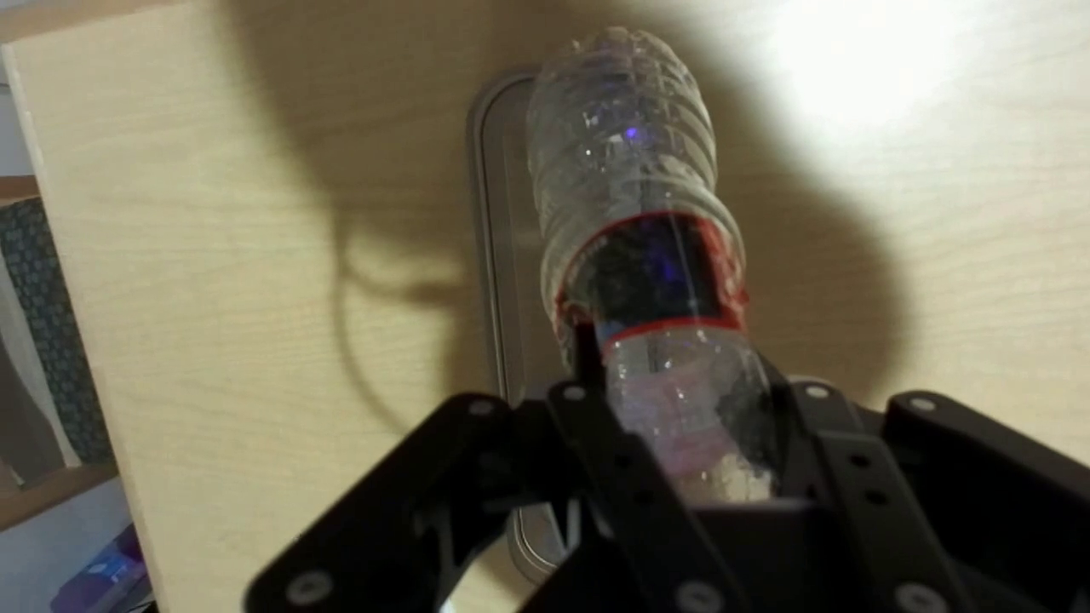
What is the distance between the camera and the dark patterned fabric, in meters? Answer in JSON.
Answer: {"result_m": 0.837}
